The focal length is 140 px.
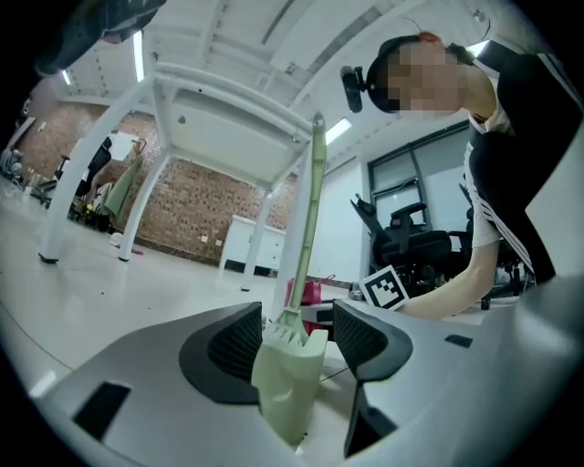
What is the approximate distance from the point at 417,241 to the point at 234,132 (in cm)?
111.2

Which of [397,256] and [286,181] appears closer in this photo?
[397,256]

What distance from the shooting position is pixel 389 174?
90.05 inches

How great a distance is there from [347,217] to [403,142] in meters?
1.853

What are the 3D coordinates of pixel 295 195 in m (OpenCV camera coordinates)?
(-0.007, -0.130, 0.460)

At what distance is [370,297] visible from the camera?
0.599ft

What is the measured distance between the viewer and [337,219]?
2.720 metres

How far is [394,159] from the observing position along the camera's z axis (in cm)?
222.2

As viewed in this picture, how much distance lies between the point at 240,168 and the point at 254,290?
78.4 centimetres

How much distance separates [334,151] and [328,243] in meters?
2.112

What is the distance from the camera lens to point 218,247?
2.108 metres

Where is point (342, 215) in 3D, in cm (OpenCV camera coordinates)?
(88.9, -35.3, 262.5)

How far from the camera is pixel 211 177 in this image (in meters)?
2.155

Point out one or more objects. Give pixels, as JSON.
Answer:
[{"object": "toilet brush", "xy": [290, 383]}]

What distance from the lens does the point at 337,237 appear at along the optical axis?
8.498 ft

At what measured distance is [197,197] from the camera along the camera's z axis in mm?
1999

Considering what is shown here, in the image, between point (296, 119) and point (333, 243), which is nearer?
point (296, 119)

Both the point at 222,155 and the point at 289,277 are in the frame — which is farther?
the point at 222,155
